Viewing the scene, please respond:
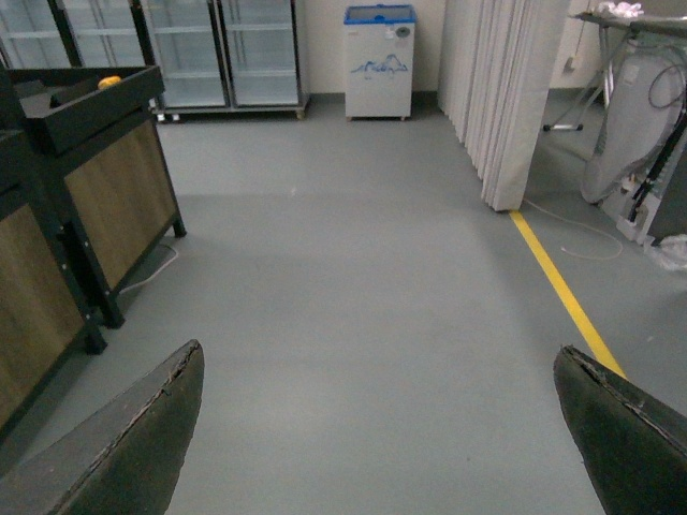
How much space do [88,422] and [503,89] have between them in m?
2.155

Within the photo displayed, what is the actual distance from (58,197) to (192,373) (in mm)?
1295

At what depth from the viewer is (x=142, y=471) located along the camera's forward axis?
75 mm

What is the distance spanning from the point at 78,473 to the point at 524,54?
79.63 inches

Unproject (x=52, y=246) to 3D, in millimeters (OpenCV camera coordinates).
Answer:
(-779, -44, 1130)

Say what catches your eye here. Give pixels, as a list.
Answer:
- black-framed wooden stand (108,182)
- small yellow-orange fruit (108,82)
- small freezer (378,44)

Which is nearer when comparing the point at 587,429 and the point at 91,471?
the point at 91,471

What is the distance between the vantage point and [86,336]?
128.5 centimetres

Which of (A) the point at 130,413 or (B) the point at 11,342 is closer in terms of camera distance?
(A) the point at 130,413

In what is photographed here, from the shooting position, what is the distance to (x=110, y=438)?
0.068 metres

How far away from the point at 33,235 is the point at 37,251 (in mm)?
41

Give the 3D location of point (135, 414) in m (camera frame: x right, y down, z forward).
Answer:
(-0.036, 0.026, 0.073)

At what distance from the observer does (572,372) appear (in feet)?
0.304

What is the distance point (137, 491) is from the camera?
0.244 ft

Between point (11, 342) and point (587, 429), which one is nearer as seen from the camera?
point (587, 429)

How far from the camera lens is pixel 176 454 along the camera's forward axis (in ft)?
0.282

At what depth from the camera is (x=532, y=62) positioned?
1685 millimetres

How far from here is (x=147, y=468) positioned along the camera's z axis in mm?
76
